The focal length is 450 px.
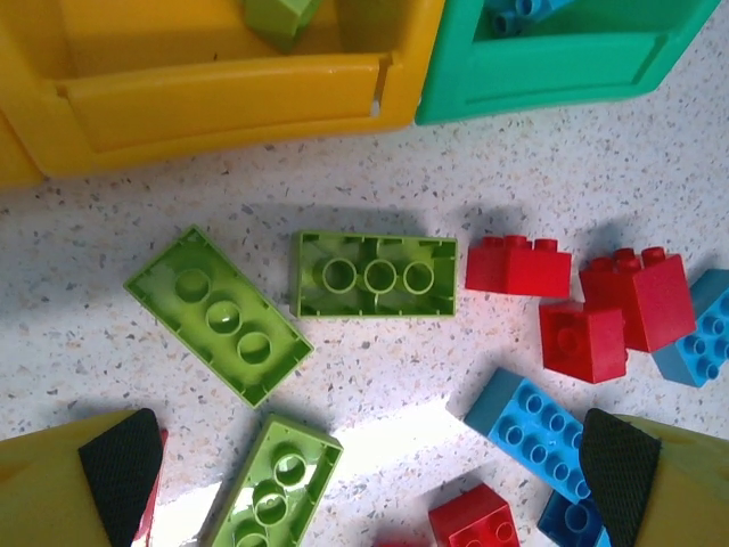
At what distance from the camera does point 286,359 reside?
0.170m

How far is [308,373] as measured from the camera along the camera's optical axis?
0.183 meters

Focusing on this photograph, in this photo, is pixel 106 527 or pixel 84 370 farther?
pixel 84 370

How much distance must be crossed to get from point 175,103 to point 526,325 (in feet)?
0.582

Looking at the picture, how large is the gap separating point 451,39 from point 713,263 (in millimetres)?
223

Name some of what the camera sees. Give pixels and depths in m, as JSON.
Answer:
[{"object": "blue lego", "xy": [535, 427], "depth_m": 0.197}]

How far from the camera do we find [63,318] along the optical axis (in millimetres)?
155

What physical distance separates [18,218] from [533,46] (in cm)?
19.0

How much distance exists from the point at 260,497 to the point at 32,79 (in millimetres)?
151

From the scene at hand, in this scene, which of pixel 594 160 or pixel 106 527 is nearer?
pixel 106 527

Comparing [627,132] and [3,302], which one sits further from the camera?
[627,132]

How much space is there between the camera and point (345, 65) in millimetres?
139

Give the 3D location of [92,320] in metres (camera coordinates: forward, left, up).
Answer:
(0.158, 0.098, -0.017)

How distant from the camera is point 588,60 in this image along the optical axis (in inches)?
6.80

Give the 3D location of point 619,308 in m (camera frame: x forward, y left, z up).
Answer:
(0.194, -0.112, -0.016)

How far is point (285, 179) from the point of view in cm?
17.8

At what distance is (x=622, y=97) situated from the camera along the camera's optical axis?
0.640 feet

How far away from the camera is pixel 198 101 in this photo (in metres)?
0.130
